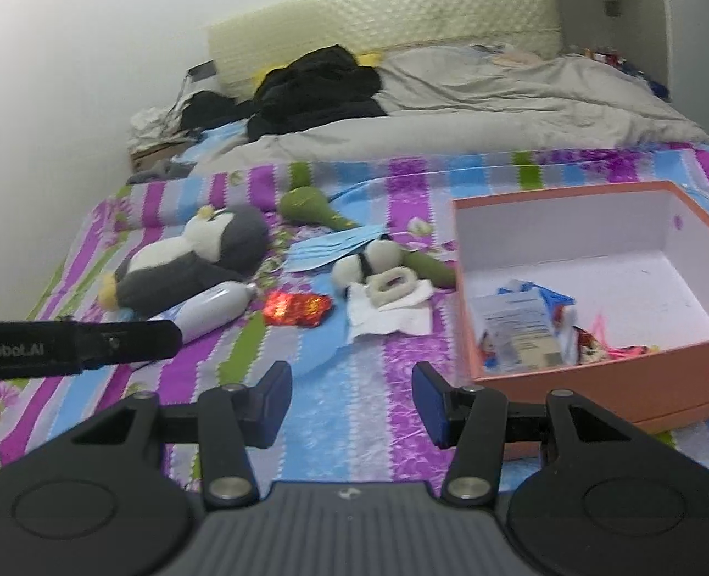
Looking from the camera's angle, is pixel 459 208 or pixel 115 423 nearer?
pixel 115 423

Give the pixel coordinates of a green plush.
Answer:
(312, 206)

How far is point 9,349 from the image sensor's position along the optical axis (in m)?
0.10

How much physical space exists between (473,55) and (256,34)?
1.26 metres

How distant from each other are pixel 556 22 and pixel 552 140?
1465 mm

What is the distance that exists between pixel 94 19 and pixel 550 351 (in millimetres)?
2300

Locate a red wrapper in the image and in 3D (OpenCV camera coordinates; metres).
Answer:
[298,307], at (-0.080, 0.028, 0.585)

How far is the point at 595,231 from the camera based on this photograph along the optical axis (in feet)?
1.68

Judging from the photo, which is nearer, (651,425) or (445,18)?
(651,425)

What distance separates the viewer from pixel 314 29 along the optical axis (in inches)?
70.24

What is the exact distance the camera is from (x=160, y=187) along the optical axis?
3.206 ft

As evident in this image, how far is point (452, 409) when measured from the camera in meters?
0.10

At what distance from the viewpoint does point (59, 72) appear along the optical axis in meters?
1.25

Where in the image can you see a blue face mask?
(328, 250)

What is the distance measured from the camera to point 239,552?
0.05 meters

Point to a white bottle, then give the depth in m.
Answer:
[213,305], 0.600 m

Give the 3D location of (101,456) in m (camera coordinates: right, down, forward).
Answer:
(-0.049, 0.033, 0.063)

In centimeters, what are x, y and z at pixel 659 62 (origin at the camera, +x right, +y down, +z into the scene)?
(150.4, -108.8, 134.2)

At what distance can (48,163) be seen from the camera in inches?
49.72

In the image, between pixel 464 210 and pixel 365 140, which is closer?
pixel 464 210

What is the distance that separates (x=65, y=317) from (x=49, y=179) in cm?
94.7

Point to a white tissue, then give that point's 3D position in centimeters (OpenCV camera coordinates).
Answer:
[389,313], at (4.4, 3.2, 51.9)

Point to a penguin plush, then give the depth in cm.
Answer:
(191, 258), 65.4 cm
